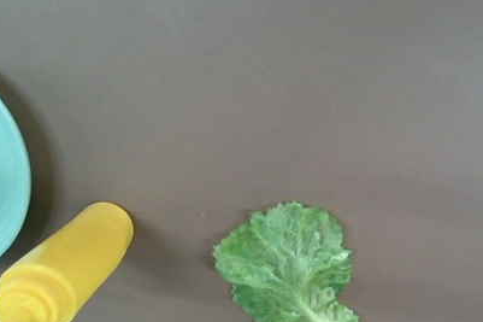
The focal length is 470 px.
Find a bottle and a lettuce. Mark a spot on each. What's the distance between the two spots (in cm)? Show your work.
Bottle: at (53, 274), depth ~ 27.8 cm
Lettuce: at (295, 279), depth ~ 39.8 cm
Offset across the image ~ 14.9 cm
Depth offset = 39.8 - 27.8 = 12.0 cm
Straight-line distance = sqrt(offset across the image**2 + depth offset**2) = sqrt(14.9**2 + 12.0**2) = 19.1 cm
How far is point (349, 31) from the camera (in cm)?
35.7
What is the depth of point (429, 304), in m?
0.43
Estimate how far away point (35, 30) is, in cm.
36.0
